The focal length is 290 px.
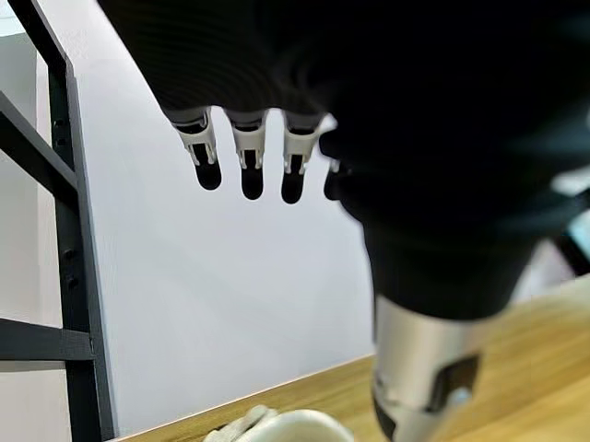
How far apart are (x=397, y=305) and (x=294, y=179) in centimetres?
13.4

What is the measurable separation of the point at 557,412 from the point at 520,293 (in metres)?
0.188

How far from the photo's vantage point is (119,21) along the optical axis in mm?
60

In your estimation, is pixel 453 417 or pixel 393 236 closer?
pixel 393 236

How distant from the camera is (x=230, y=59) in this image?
0.207ft

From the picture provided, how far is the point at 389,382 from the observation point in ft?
0.265

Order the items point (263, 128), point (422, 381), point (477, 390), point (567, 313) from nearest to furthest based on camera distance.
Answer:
point (422, 381) → point (263, 128) → point (477, 390) → point (567, 313)

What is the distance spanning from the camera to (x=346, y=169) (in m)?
0.065

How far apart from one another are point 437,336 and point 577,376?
0.186m

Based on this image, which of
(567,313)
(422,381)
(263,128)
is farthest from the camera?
(567,313)

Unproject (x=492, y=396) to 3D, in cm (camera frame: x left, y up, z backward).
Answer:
(-11.1, -9.2, -16.8)

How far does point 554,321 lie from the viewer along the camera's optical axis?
0.626 feet

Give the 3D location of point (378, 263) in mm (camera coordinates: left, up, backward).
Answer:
(-18, -6, -67)

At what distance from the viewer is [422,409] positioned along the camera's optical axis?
69 mm

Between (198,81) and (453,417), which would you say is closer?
(198,81)

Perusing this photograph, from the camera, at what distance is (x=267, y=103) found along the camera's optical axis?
7.9cm

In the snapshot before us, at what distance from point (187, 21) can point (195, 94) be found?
0.93 inches

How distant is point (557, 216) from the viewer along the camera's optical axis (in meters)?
0.054

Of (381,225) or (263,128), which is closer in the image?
(381,225)

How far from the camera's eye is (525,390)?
170 millimetres

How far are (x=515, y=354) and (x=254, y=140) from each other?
0.204 m

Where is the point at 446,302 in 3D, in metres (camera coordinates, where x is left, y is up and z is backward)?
(-0.031, -0.014, -0.062)
